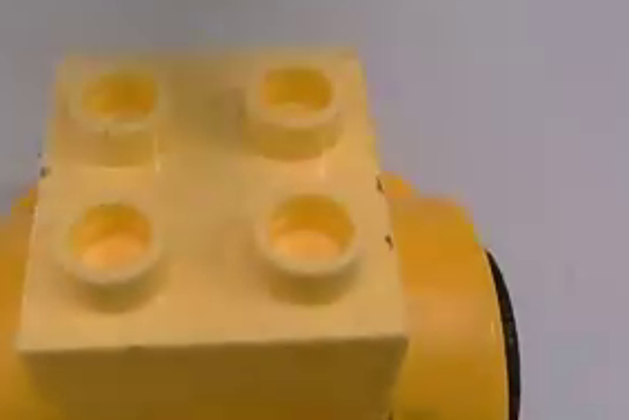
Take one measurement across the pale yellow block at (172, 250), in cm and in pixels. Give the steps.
Physical size: about 3.2 cm
Endpoints: (28, 256), (397, 242)
Apparent size = sqrt((397 - 28)^2 + (256 - 242)^2) = 369 px
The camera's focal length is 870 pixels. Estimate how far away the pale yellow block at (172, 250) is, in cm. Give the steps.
Depth = focal length * physical size / apparent size = 870 * 3.2 / 369 = 7.5 cm
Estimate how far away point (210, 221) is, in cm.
7.7
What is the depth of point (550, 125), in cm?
13.9
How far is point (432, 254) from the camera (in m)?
0.09
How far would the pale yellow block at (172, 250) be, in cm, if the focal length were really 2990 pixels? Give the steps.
Depth = focal length * physical size / apparent size = 2990 * 3.2 / 369 = 25.9 cm
